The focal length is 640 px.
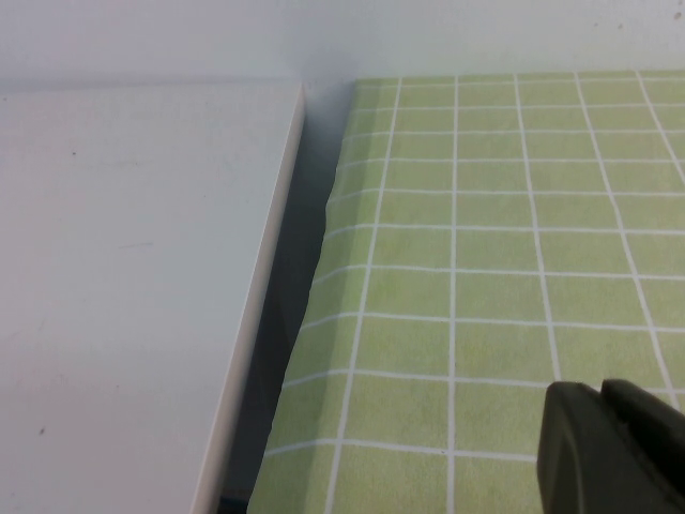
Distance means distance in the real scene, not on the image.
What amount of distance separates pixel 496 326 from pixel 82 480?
0.688ft

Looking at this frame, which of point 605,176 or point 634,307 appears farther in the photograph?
point 605,176

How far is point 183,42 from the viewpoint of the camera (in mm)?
574

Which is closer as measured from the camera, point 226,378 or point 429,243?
point 226,378

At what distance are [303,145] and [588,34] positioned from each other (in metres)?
0.268

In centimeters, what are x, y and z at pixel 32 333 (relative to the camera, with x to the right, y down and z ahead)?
(-17.4, 4.2, 36.2)

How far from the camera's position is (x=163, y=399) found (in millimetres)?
317

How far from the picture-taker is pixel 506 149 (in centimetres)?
46.2

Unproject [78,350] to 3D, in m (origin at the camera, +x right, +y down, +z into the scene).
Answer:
(-0.143, 0.049, 0.348)

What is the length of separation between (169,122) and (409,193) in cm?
23.4

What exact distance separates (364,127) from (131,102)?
22.4cm

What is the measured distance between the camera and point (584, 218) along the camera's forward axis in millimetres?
395

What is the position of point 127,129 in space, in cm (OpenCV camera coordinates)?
(-18.1, -11.0, 54.1)

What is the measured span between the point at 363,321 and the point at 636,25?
358mm

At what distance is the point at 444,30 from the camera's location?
0.537 metres

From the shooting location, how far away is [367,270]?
1.230ft

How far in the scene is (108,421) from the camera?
1.018 ft

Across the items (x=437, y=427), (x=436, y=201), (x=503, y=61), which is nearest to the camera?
(x=437, y=427)

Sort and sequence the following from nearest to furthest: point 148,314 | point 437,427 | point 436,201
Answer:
point 437,427, point 148,314, point 436,201

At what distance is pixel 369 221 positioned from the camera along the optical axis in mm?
411

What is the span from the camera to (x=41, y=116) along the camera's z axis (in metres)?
0.574

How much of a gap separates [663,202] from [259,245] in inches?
9.94

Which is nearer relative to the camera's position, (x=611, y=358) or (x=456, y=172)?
(x=611, y=358)
